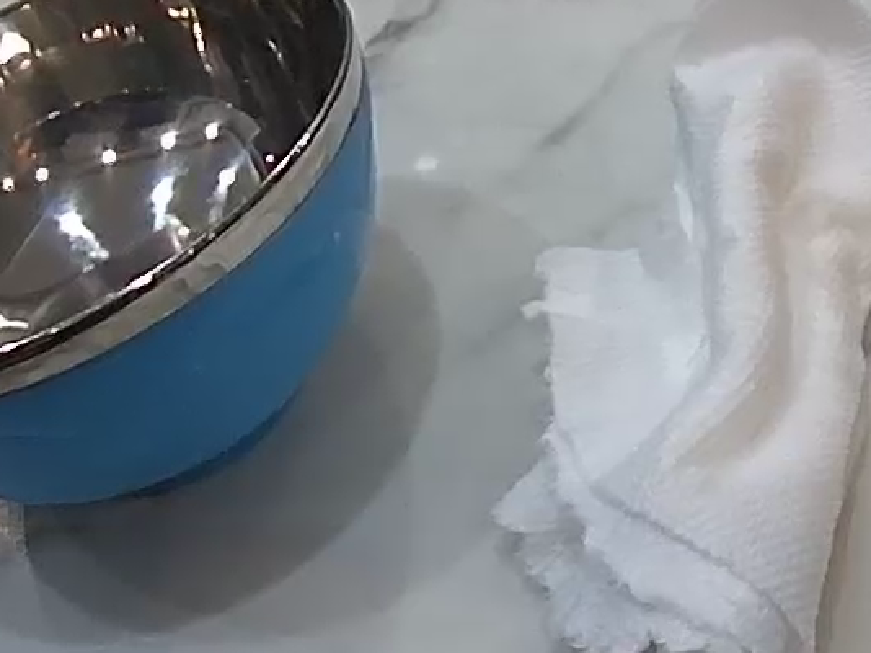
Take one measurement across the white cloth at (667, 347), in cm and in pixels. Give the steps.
Actual span ≈ 6.1 cm
Endpoints: (544, 317), (860, 395)
Span in the image = √((860 − 544)² + (395 − 317)²) = 325 px
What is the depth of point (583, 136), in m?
0.296
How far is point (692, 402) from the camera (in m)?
0.193
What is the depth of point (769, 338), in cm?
20.1
